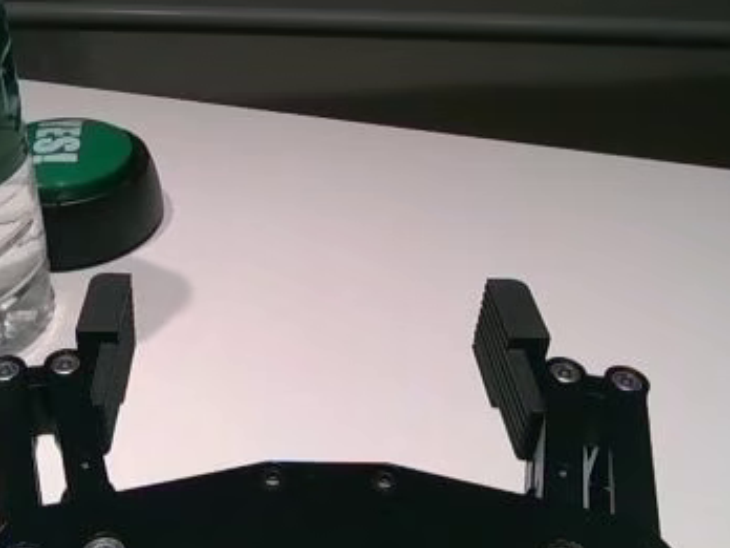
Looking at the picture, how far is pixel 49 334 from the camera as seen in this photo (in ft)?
0.942

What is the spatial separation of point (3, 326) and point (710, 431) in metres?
0.229

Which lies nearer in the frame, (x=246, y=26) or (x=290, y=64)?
(x=246, y=26)

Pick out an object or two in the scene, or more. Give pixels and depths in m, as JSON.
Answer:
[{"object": "low dark puck", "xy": [89, 179], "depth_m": 0.317}]

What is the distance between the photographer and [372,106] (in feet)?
3.007

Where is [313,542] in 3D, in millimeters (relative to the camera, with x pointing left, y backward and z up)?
(7, -106, -33)

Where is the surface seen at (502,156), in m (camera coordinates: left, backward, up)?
(-0.067, -0.421, 0.059)

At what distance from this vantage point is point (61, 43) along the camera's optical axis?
88.5cm

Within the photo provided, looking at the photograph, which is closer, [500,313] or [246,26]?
[500,313]

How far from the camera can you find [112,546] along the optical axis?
0.103 m

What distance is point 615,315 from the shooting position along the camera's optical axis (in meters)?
0.321

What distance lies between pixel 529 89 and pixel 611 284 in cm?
59.9

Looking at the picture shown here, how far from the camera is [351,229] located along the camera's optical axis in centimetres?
35.7

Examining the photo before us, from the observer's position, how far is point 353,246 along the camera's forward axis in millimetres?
348

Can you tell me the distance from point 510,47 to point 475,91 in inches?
2.36

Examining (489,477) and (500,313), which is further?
(489,477)

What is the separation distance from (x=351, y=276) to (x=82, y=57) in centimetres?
69.2

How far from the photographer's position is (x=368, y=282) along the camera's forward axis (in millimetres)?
328
